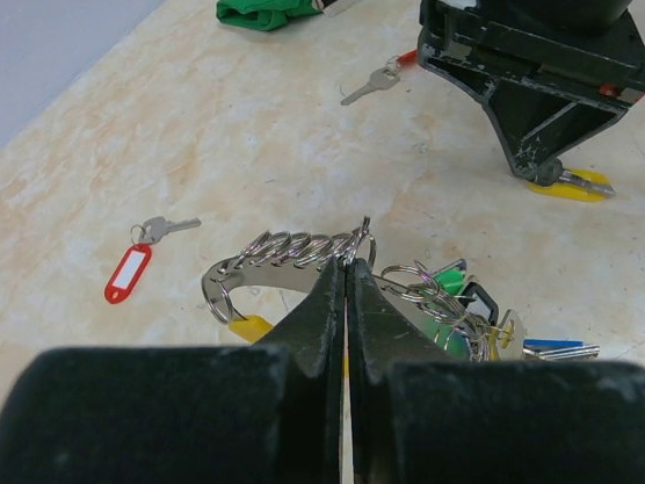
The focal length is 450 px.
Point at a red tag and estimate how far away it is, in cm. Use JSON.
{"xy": [137, 257], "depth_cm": 34.2}
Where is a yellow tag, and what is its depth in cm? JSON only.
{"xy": [253, 327], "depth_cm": 20.1}
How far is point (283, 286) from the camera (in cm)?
16.4
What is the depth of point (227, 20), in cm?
49.6
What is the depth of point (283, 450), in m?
0.039
